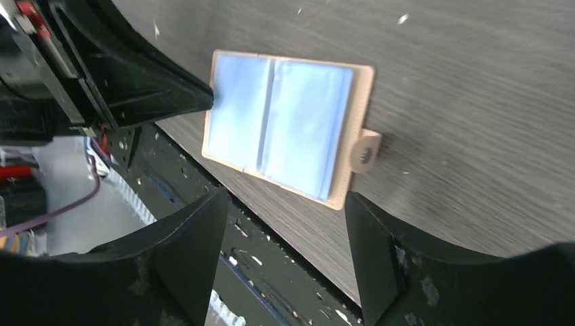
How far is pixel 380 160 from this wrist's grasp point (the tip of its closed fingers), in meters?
0.084

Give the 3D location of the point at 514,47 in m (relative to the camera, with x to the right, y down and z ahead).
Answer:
(0.118, -0.061, 0.151)

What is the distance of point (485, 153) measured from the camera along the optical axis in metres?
0.164

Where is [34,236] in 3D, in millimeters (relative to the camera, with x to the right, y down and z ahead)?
(-561, 159, 638)

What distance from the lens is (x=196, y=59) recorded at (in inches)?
11.72

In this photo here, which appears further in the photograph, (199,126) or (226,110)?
(199,126)

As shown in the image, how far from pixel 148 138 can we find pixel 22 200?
45.2 centimetres

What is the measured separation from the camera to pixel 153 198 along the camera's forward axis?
1.206ft

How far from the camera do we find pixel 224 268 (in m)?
0.306

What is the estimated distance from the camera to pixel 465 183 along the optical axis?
171 mm

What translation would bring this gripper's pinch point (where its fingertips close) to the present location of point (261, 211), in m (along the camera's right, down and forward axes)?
(-0.022, 0.026, 0.119)

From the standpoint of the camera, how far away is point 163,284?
0.077 meters

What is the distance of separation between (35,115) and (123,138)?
9.2cm

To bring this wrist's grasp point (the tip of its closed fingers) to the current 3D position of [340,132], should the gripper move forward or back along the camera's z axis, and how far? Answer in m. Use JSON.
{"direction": "forward", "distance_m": 0.058}

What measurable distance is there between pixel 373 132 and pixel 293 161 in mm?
66

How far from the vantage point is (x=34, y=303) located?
0.043 meters

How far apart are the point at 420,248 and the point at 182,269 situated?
69mm

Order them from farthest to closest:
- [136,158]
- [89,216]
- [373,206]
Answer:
[89,216]
[136,158]
[373,206]

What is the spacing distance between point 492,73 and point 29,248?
865mm

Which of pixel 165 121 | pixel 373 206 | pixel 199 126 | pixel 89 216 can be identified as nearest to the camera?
pixel 373 206

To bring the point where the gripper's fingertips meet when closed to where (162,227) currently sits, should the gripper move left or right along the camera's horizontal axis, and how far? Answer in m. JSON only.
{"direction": "left", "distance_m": 0.038}

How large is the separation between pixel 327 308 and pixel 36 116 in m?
0.373

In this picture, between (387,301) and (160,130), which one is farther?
(160,130)

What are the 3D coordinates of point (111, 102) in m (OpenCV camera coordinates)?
(-0.139, -0.048, 0.228)

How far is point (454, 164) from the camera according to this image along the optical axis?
0.174 metres

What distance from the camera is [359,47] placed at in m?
0.199

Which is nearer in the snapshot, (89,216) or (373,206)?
(373,206)
